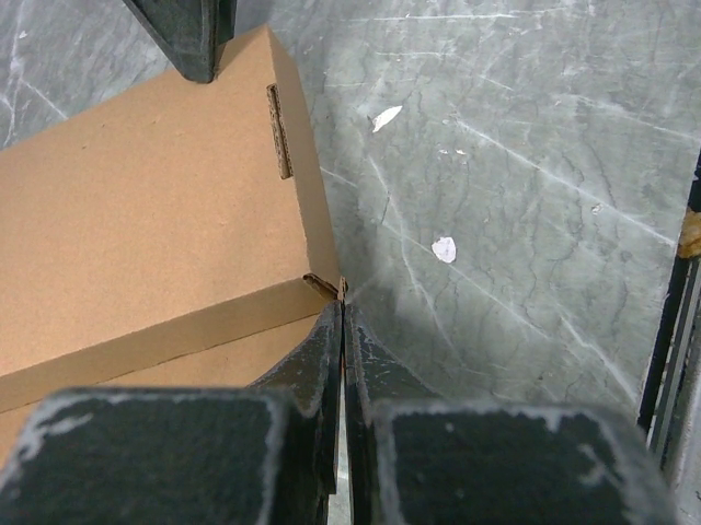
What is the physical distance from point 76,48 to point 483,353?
343mm

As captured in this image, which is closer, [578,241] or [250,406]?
[250,406]

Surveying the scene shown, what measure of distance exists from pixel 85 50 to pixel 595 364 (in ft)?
1.18

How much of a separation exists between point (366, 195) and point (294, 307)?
2.35 inches

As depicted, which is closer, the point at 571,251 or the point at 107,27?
the point at 571,251

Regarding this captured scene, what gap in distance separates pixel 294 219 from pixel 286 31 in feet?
0.47

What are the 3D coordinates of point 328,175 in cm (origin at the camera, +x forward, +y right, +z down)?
(19.3, -1.0, -4.0)

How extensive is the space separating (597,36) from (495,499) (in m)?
0.20

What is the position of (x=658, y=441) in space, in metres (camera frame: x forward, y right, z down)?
(0.123, 0.090, 0.051)

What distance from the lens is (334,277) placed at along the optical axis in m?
0.17

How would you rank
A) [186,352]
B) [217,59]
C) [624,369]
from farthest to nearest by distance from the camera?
1. [217,59]
2. [186,352]
3. [624,369]

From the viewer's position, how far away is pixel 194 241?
16.2 centimetres

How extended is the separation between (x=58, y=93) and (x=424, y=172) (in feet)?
0.88

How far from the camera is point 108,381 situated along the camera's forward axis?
181 millimetres

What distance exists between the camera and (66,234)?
18.5 centimetres

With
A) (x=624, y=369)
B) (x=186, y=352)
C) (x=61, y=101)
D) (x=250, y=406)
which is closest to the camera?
(x=250, y=406)

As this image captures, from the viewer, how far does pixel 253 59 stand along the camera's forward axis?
0.19 m

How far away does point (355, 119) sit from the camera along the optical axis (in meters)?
0.20

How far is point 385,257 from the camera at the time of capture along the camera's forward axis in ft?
0.56

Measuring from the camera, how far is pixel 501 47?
188 millimetres

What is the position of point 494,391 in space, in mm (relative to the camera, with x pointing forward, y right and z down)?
(141, 48, 41)

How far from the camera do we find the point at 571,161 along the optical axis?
160 mm

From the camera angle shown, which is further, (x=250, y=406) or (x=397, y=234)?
(x=397, y=234)
